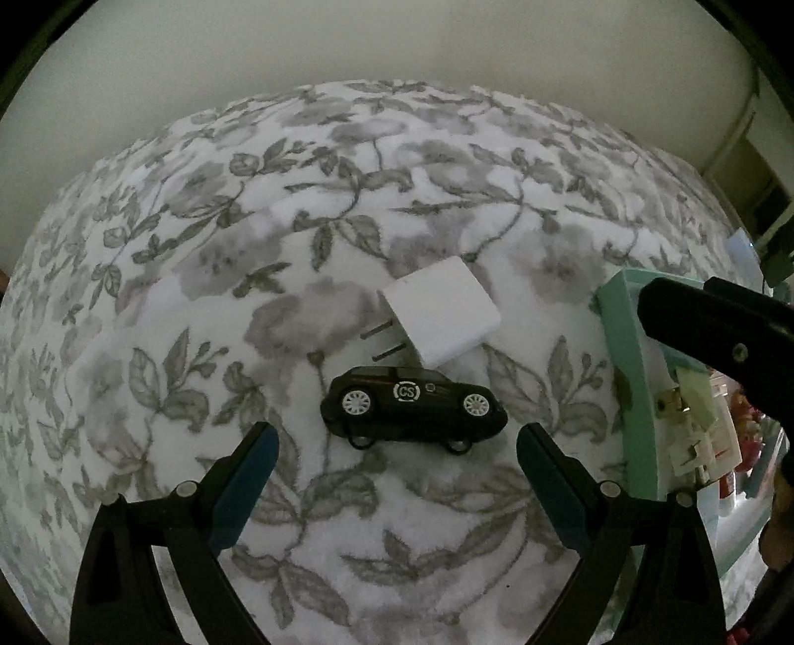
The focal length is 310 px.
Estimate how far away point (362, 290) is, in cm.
15.9
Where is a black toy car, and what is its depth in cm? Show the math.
Position in the image: (370, 404)
Edge pixels: (321, 405), (506, 414)
Size in the image = √((506 - 321)² + (414 - 405)²) = 185 px
Actual size ≈ 7.0 cm
Depth = focal length × actual size / size in the image = 310 × 7.0 / 185 = 11.7 cm
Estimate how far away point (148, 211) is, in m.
0.189
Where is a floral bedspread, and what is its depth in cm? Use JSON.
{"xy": [191, 294], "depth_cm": 15.3}
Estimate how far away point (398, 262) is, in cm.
16.5
